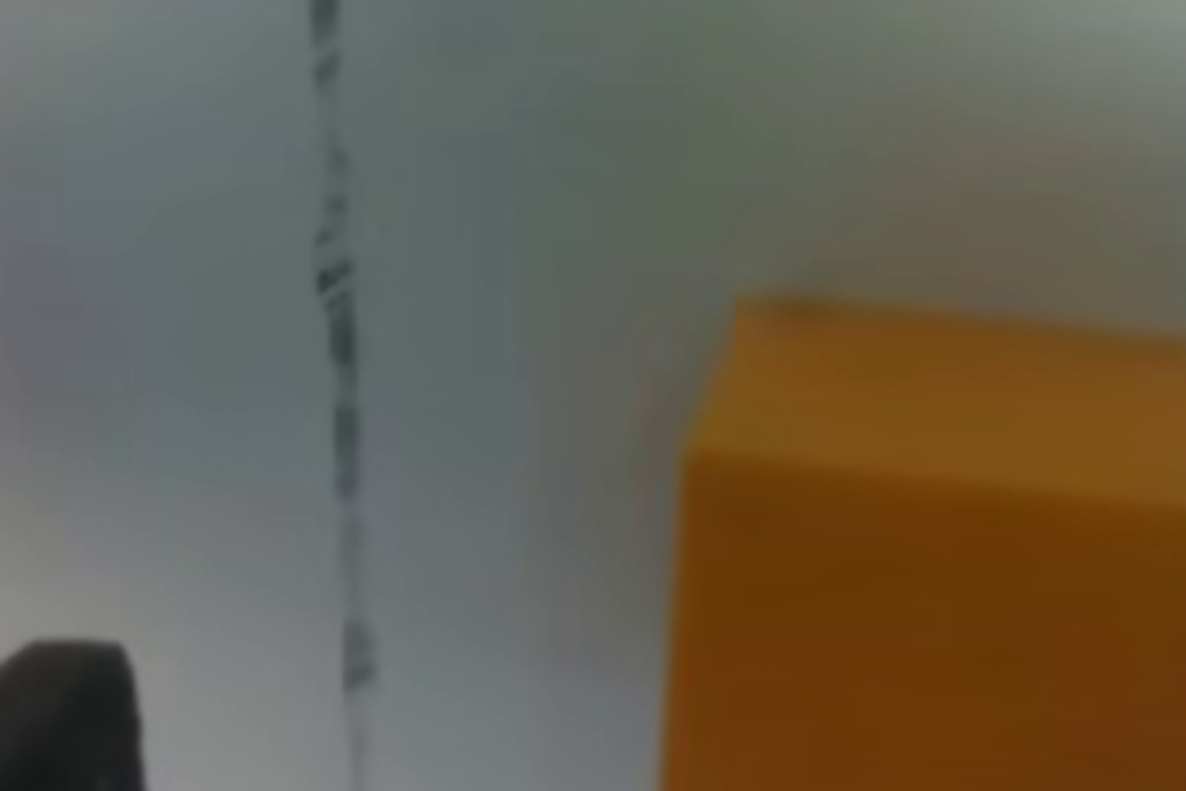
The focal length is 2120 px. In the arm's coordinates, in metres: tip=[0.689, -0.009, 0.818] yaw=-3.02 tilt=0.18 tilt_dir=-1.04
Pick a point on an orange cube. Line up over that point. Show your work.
Orange cube: pixel (963, 659)
Where the gripper would land: (825, 573)
Gap right in the picture: about 0.009 m
Gap up in the picture: about -0.005 m
Picture right, in the arm's axes = (cos(yaw), sin(yaw)) = (cos(-3.02), sin(-3.02)) = (-0.993, -0.121)
Picture up, in the arm's axes = (-sin(yaw), cos(yaw)) = (0.121, -0.993)
Move = gap right * picture right + gap up * picture up = 0.009 * (-0.993, -0.121) + (-0.005) * (0.121, -0.993) = (-0.010, 0.004) m
New position = tip + move = (0.689, -0.009) + (-0.010, 0.004) = (0.679, -0.005) m
Distance to move = sqrt((-0.010)^2 + 0.004^2) = 0.011 m
Lined up already (within 0.02 m)? 0.011 < 0.02, so yes
